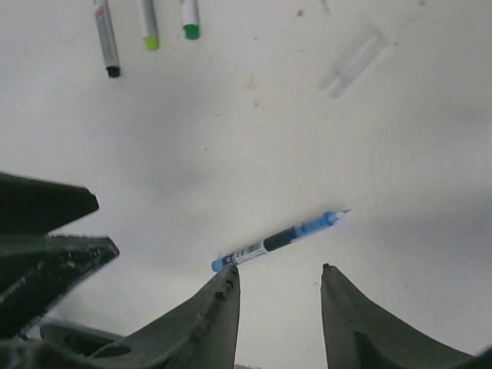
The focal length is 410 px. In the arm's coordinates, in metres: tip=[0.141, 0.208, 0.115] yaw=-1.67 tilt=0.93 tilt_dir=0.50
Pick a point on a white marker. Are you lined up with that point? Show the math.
White marker: at (151, 24)
Spot straight below the gripper: (390, 238)
Gap right in the picture ≈ -0.194 m
Gap up in the picture ≈ 0.146 m
Picture right, in the arm's axes = (cos(yaw), sin(yaw)) = (cos(-1.67), sin(-1.67)) = (-0.099, -0.995)
Picture up, in the arm's axes = (-sin(yaw), cos(yaw)) = (0.995, -0.099)
Move = gap right * picture right + gap up * picture up = -0.194 * (-0.099, -0.995) + 0.146 * (0.995, -0.099) = (0.164, 0.179) m
Target = tip + move = (0.141, 0.208) + (0.164, 0.179) = (0.305, 0.387) m
Length of the move = sqrt(0.164^2 + 0.179^2) = 0.243 m
Lined up (within 0.02 m)? 0.243 >= 0.02, so no
